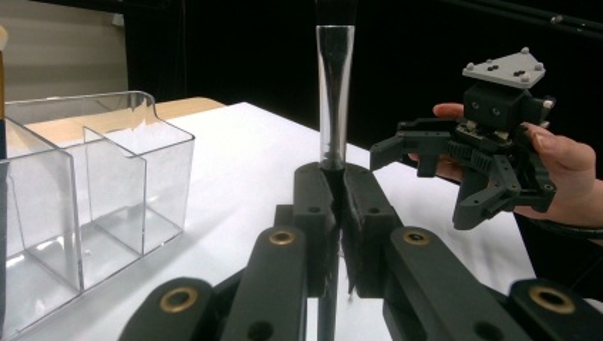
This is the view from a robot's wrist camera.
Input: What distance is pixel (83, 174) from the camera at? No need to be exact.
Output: 15 cm
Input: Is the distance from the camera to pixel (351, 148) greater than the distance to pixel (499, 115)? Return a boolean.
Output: true
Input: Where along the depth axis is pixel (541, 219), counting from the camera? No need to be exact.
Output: 33 cm
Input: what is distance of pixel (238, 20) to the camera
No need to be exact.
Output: 123 cm
